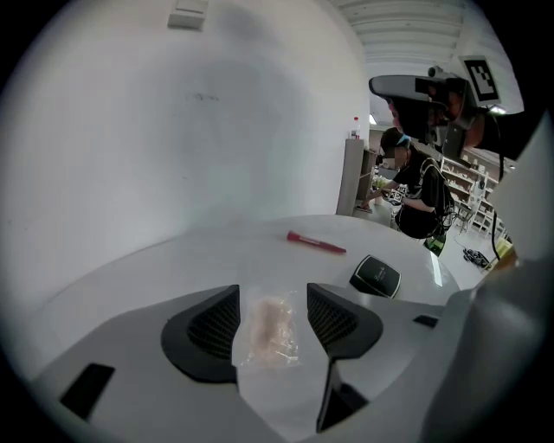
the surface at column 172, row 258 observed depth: 0.208 m.
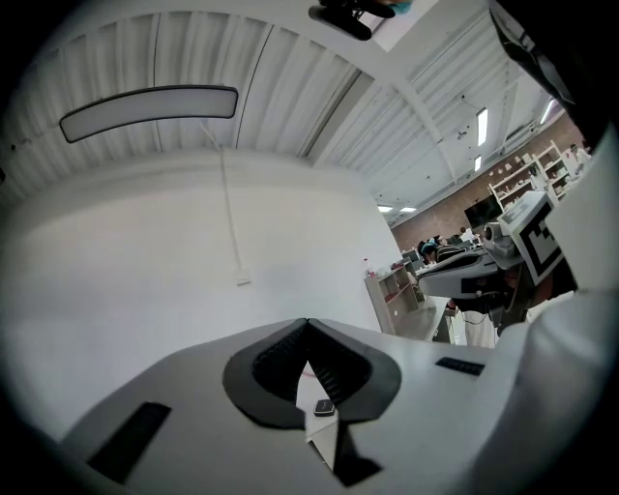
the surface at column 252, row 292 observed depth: 0.830 m.
